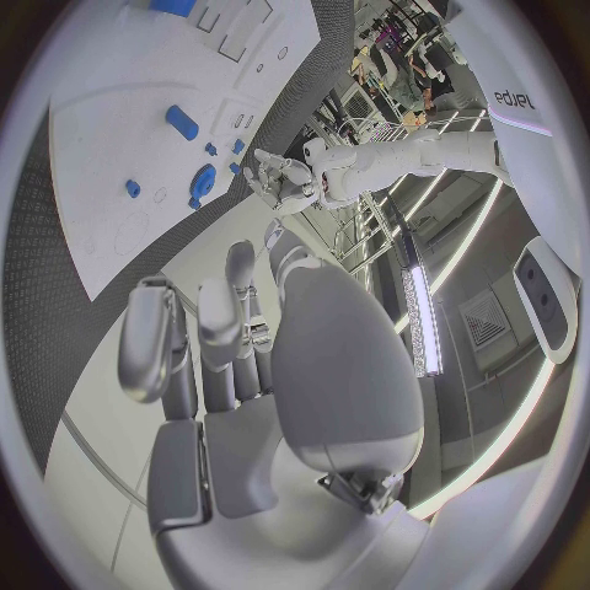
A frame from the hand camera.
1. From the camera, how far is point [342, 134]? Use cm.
63.9
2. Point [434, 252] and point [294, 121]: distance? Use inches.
122.1
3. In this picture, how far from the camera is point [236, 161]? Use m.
0.347
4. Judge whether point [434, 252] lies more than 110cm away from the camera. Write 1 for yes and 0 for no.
1
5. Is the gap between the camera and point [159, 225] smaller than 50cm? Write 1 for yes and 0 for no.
1
